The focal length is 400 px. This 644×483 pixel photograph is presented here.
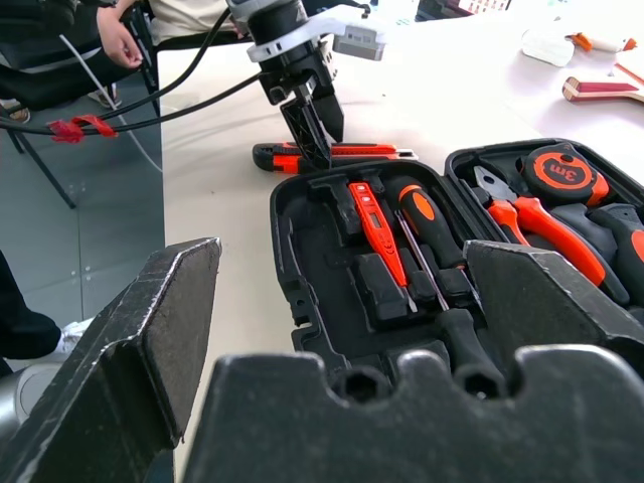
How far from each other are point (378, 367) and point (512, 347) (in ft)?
0.499

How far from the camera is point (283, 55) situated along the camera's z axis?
29.7 cm

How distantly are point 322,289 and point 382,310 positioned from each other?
42 mm

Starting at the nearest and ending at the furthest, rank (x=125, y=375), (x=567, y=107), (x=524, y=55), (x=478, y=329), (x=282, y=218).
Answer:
(x=125, y=375)
(x=478, y=329)
(x=282, y=218)
(x=567, y=107)
(x=524, y=55)

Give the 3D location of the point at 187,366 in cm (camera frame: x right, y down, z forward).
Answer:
(-2.4, 2.3, 7.2)

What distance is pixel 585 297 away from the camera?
6.3 centimetres

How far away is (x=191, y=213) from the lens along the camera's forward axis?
1.071ft

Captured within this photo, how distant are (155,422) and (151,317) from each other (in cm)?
1.8

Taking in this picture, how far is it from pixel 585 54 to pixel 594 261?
397mm

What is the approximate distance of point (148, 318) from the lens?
6.1 centimetres

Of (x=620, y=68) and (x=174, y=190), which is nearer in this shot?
(x=174, y=190)

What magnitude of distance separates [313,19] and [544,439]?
31.0 cm

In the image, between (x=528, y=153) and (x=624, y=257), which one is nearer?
(x=624, y=257)

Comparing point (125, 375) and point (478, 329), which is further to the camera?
point (478, 329)

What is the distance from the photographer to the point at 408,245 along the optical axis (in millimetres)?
286

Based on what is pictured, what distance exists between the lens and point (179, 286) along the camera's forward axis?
72 millimetres

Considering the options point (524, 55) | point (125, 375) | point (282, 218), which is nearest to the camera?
point (125, 375)

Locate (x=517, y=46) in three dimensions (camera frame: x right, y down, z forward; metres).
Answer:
(0.265, -0.258, 0.528)

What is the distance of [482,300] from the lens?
94 millimetres

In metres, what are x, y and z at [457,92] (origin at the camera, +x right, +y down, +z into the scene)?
(0.156, -0.166, 0.447)

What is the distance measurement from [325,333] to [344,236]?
0.084 meters

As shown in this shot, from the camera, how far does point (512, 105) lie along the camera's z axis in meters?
0.419

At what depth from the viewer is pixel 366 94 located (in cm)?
45.0
